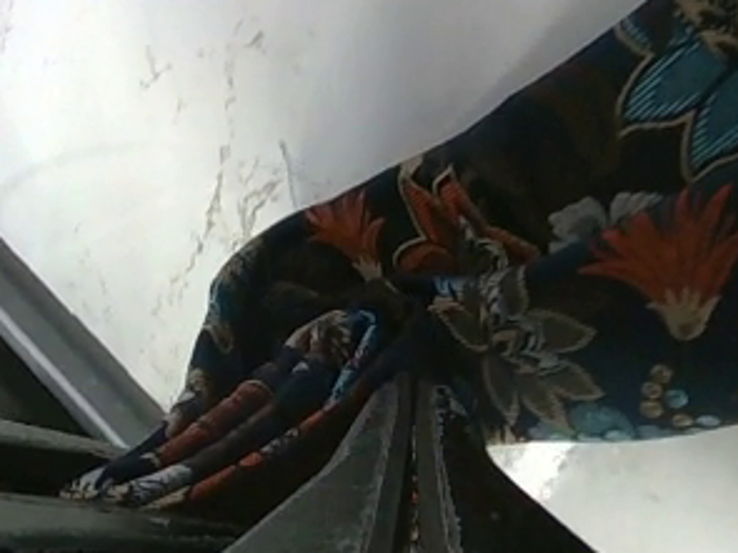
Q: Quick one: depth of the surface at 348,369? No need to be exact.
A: 0.14 m
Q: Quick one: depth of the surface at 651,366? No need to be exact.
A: 0.13 m
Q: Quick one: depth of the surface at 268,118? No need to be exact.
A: 0.18 m
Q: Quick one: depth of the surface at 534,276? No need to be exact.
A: 0.13 m
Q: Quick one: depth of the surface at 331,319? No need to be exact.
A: 0.15 m
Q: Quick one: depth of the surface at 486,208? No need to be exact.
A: 0.14 m
